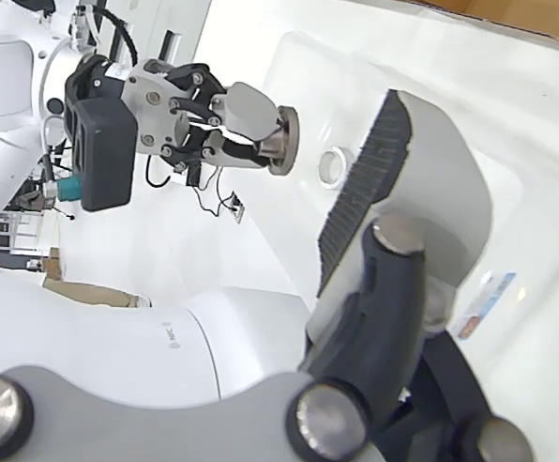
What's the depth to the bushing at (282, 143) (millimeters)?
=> The depth is 347 millimeters.
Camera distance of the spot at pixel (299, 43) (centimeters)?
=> Roughly 60.2 centimeters.
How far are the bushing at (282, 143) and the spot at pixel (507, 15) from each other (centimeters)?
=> Somewhere around 21.9 centimeters.
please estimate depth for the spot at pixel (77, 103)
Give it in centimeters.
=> Roughly 25.3 centimeters.
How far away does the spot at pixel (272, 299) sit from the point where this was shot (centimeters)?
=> I'd say 61.5 centimeters.
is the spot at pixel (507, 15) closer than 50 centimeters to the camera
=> Yes.
